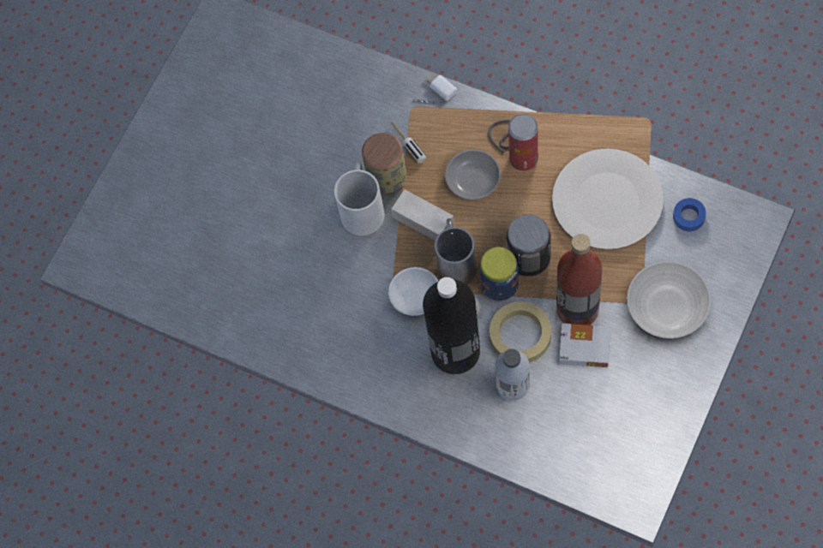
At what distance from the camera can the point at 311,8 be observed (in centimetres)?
443.1

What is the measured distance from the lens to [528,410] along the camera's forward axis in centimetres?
309.3

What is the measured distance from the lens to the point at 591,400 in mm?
3093

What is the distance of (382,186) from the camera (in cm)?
323.7

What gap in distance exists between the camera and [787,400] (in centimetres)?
396.1

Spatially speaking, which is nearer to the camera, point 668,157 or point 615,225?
point 615,225

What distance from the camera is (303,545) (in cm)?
391.0

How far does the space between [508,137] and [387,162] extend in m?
0.224

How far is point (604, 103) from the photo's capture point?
427.4cm

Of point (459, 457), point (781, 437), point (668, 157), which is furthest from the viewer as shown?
point (668, 157)

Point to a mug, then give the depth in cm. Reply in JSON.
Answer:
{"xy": [359, 201], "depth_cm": 326.4}

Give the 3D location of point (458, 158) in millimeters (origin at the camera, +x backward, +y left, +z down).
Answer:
(-3269, -86, -213)

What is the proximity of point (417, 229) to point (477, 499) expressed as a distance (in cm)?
91.9

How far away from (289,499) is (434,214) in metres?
1.017

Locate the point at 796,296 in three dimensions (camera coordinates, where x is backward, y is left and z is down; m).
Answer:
(-4.052, -0.883, 0.052)

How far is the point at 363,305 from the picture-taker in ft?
10.466

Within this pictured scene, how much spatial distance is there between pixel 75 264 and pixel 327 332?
1.619ft

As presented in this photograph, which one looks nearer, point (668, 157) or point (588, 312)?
point (588, 312)

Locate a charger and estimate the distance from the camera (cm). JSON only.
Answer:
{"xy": [442, 87], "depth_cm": 332.6}
